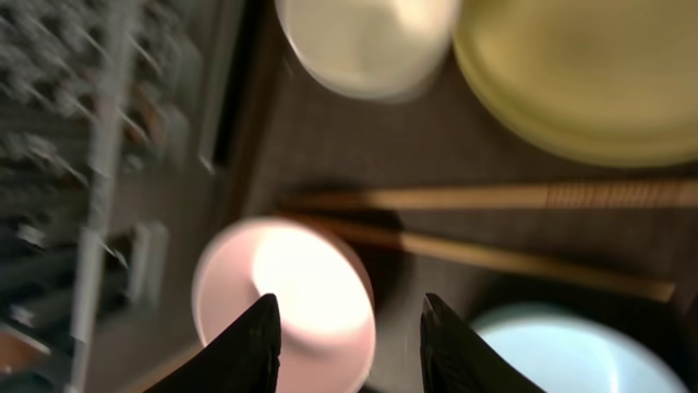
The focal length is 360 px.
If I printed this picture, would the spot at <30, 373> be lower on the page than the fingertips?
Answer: Yes
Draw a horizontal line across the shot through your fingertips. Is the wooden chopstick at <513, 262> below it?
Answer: No
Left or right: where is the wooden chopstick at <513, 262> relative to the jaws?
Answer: Right
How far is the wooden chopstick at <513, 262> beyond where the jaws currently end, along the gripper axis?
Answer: 10.8 cm
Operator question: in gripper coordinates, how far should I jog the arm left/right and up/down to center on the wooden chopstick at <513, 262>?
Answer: Right: 10.1 cm and down: 5.6 cm
